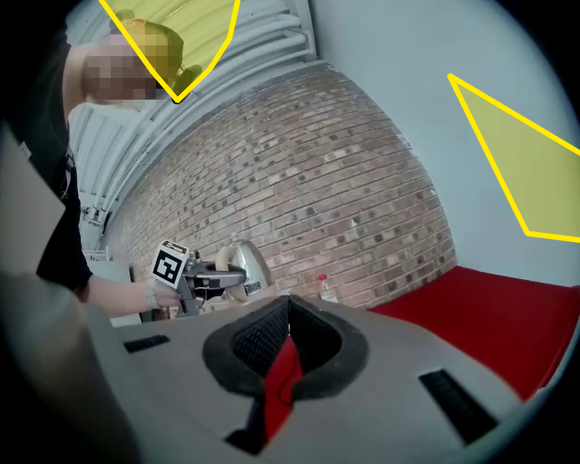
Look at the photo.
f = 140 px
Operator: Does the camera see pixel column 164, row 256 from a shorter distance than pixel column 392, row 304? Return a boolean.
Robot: True
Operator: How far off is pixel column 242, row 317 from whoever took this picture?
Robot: Around 0.062 metres.
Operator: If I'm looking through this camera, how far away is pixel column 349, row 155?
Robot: Around 0.623 metres.
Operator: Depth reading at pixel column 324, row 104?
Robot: Around 0.680 metres.
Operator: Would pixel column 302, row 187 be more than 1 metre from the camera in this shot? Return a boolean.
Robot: False
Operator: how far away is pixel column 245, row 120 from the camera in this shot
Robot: Around 0.799 metres.
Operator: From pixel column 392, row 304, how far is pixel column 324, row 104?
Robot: Around 1.169 metres.
